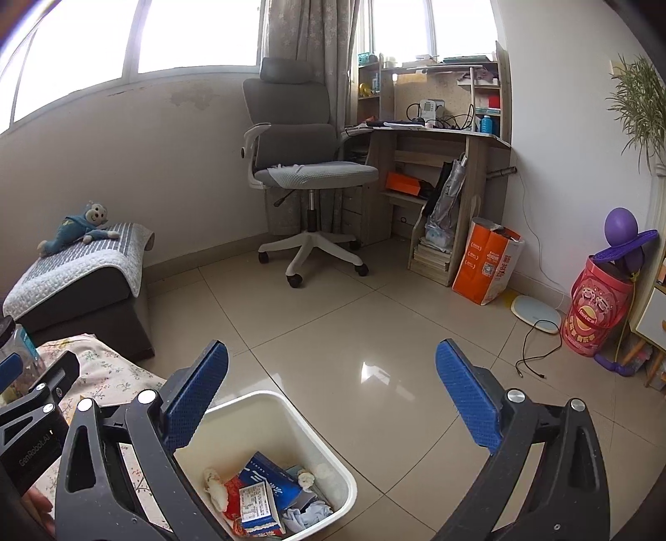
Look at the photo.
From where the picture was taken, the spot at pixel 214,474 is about 12.5 inches away.
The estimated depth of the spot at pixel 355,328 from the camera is 34.6 inches.
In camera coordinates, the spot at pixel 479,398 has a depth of 2.8 inches.
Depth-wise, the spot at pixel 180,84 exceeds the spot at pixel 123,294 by 11.4 inches.
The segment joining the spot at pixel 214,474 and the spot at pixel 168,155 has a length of 50.2 inches.
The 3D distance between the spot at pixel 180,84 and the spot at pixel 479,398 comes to 57.8 inches.
